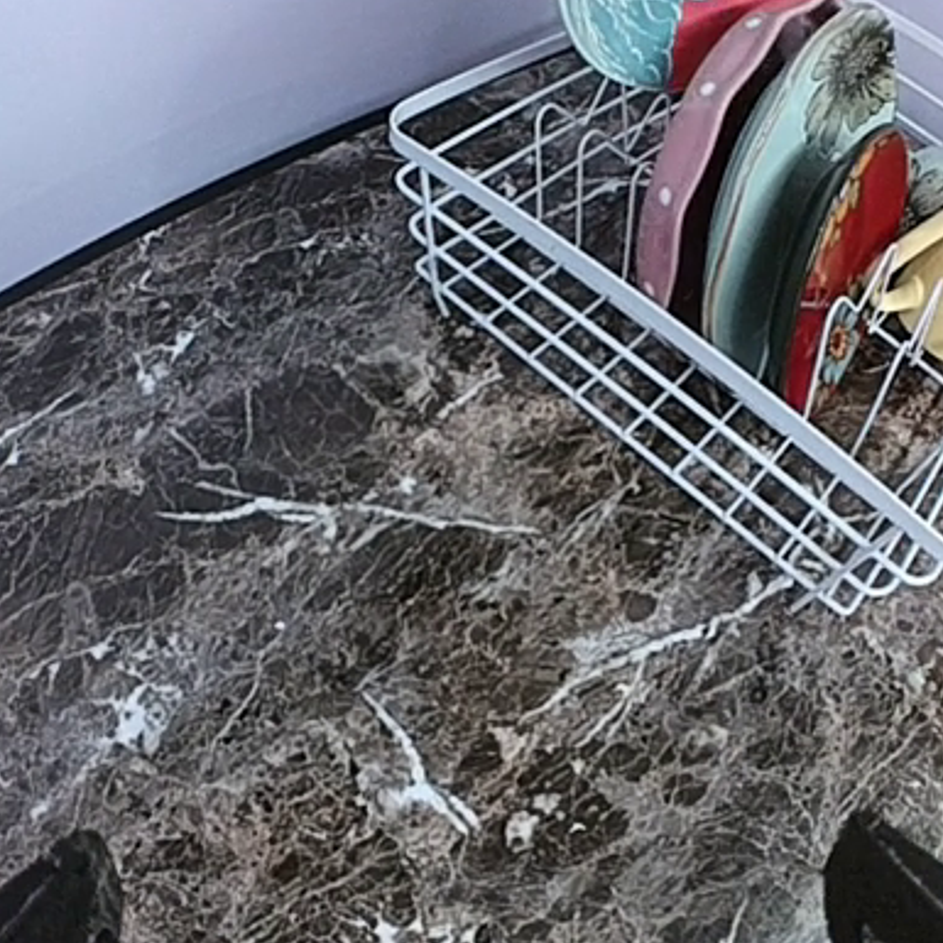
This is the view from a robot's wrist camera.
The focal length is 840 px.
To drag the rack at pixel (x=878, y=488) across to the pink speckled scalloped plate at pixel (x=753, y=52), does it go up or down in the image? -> up
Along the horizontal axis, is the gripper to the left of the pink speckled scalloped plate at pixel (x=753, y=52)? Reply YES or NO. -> YES
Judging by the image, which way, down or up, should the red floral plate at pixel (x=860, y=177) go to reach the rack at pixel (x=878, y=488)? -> down
